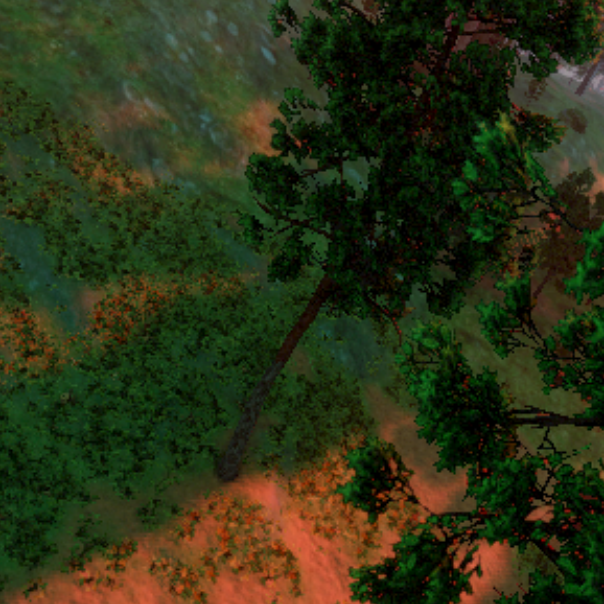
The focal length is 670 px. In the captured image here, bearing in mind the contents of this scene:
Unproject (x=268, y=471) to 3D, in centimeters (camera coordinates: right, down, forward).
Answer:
(-141, 737, 2795)

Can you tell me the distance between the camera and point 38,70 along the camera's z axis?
3793cm

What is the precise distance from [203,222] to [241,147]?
23.8 ft

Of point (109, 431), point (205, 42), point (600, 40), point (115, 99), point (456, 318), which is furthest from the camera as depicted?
point (205, 42)

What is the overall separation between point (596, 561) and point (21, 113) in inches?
1363

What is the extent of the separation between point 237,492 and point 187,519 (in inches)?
101

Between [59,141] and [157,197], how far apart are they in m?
5.32

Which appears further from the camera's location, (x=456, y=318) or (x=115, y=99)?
(x=456, y=318)

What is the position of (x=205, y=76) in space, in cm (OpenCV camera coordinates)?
(-584, -1338, 4556)

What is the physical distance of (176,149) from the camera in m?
40.6

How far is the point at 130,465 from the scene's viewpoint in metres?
26.1

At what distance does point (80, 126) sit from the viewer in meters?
37.4

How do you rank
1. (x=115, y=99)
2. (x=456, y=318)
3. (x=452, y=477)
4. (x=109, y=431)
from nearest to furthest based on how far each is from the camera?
(x=109, y=431), (x=452, y=477), (x=115, y=99), (x=456, y=318)

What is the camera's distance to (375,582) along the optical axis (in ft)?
29.3

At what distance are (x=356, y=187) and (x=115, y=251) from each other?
2040 centimetres

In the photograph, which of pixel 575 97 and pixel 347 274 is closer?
pixel 347 274

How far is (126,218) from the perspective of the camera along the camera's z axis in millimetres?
34918

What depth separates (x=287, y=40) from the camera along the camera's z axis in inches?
2091

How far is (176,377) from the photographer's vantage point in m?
29.6

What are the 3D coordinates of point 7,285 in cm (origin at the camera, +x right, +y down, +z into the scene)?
(-1223, -41, 2910)

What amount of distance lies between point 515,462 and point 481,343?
3553cm

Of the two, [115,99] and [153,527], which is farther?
[115,99]

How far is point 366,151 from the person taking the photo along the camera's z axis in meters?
18.5
